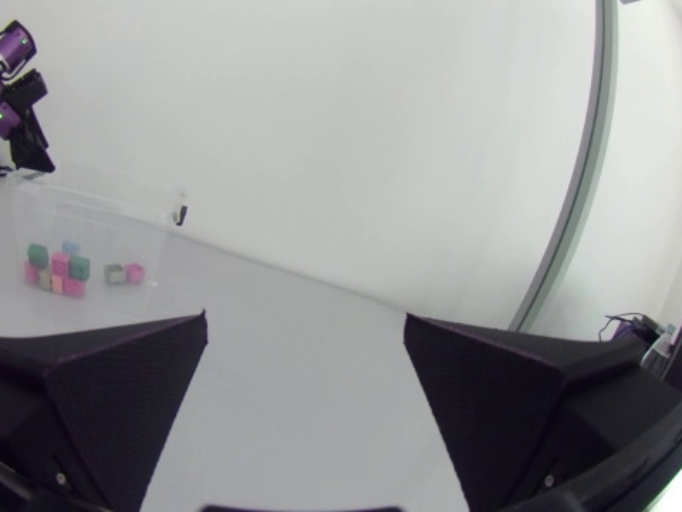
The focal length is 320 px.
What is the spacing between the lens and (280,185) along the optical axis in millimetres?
745

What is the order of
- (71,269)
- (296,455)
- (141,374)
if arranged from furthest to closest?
(71,269)
(296,455)
(141,374)

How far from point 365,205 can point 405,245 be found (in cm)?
14.7

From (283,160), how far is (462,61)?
1.725ft

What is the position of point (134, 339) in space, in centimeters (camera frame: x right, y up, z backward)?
(-4.4, -1.9, -5.7)

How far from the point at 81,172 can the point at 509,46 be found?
105.3 cm

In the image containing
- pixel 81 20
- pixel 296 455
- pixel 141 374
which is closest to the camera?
pixel 141 374

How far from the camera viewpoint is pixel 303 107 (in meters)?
0.691

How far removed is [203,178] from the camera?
724mm

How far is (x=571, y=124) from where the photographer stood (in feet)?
2.414

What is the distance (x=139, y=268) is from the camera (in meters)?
0.389

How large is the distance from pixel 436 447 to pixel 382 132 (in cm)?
65.3

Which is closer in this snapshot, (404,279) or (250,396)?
(250,396)

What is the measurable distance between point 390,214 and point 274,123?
1.158ft

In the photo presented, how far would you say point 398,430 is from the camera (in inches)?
15.89

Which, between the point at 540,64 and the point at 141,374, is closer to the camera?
the point at 141,374

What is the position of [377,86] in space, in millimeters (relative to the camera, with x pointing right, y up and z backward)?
(93, 397, -685)

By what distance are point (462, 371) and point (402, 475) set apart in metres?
0.349

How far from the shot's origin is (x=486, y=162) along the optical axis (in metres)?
0.761

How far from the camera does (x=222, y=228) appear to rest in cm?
76.7

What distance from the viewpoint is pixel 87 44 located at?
55.7 cm

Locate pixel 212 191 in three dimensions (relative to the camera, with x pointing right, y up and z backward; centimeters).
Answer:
(-31.3, 15.7, -73.6)

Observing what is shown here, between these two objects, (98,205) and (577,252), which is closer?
(98,205)
